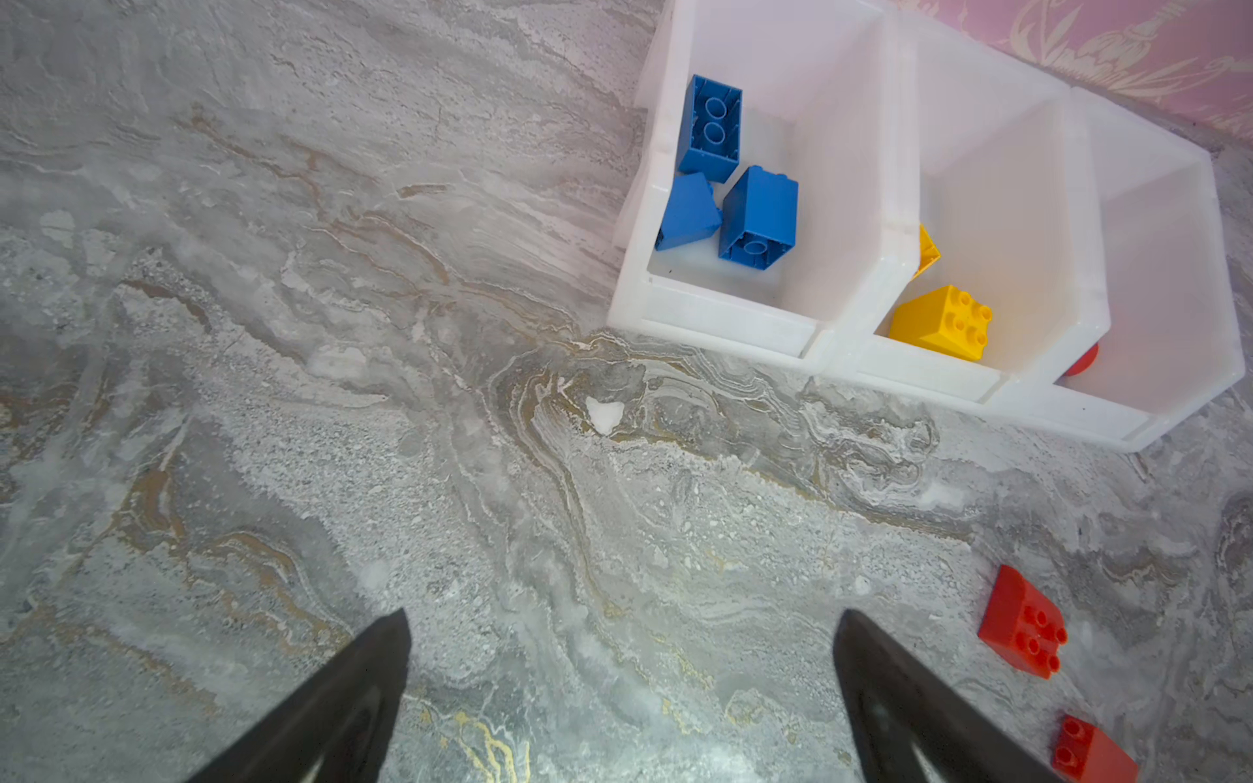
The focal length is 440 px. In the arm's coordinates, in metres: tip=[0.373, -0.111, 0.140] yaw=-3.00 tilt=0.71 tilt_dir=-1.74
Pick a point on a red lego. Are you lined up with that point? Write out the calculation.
Red lego: at (1024, 629)
Spot straight below the gripper: (549, 551)
Gap right in the image ≈ 0.277 m
Gap up in the image ≈ -0.050 m
Image right, in the arm's axes = (cos(yaw), sin(yaw)) = (cos(-3.00), sin(-3.00)) = (-0.990, -0.141)
Image up, in the arm's axes = (-sin(yaw), cos(yaw)) = (0.141, -0.990)
Move = gap right · image right + gap up · image up = 0.277 · (-0.990, -0.141) + (-0.050) · (0.141, -0.990) = (-0.281, 0.010) m
New position = tip + move = (0.373, -0.111) + (-0.281, 0.010) = (0.092, -0.101) m
Distance to move = √((-0.281)² + 0.010²) = 0.281 m
Lined up (within 0.02 m)? 0.281 ≥ 0.02, so no
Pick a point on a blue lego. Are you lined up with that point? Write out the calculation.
Blue lego: at (759, 205)
Spot straight below the gripper: (549, 551)
Gap right in the image ≈ 0.104 m
Gap up in the image ≈ 0.170 m
Image right, in the arm's axes = (cos(yaw), sin(yaw)) = (cos(-3.00), sin(-3.00)) = (-0.990, -0.141)
Image up, in the arm's axes = (-sin(yaw), cos(yaw)) = (0.141, -0.990)
Move = gap right · image right + gap up · image up = 0.104 · (-0.990, -0.141) + 0.170 · (0.141, -0.990) = (-0.079, -0.183) m
New position = tip + move = (0.373, -0.111) + (-0.079, -0.183) = (0.294, -0.294) m
Distance to move = √((-0.079)² + (-0.183)²) = 0.199 m
Lined up (within 0.02 m)? 0.199 ≥ 0.02, so no
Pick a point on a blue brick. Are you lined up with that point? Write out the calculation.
Blue brick: at (694, 218)
Spot straight below the gripper: (549, 551)
Gap right in the image ≈ 0.073 m
Gap up in the image ≈ 0.166 m
Image right, in the arm's axes = (cos(yaw), sin(yaw)) = (cos(-3.00), sin(-3.00)) = (-0.990, -0.141)
Image up, in the arm's axes = (-sin(yaw), cos(yaw)) = (0.141, -0.990)
Move = gap right · image right + gap up · image up = 0.073 · (-0.990, -0.141) + 0.166 · (0.141, -0.990) = (-0.049, -0.175) m
New position = tip + move = (0.373, -0.111) + (-0.049, -0.175) = (0.324, -0.286) m
Distance to move = √((-0.049)² + (-0.175)²) = 0.182 m
Lined up (within 0.02 m)? 0.182 ≥ 0.02, so no
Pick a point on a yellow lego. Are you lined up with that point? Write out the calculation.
Yellow lego: at (942, 322)
Spot straight below the gripper: (549, 551)
Gap right in the image ≈ 0.213 m
Gap up in the image ≈ 0.114 m
Image right, in the arm's axes = (cos(yaw), sin(yaw)) = (cos(-3.00), sin(-3.00)) = (-0.990, -0.141)
Image up, in the arm's axes = (-sin(yaw), cos(yaw)) = (0.141, -0.990)
Move = gap right · image right + gap up · image up = 0.213 · (-0.990, -0.141) + 0.114 · (0.141, -0.990) = (-0.195, -0.143) m
New position = tip + move = (0.373, -0.111) + (-0.195, -0.143) = (0.178, -0.254) m
Distance to move = √((-0.195)² + (-0.143)²) = 0.242 m
Lined up (within 0.02 m)? 0.242 ≥ 0.02, so no
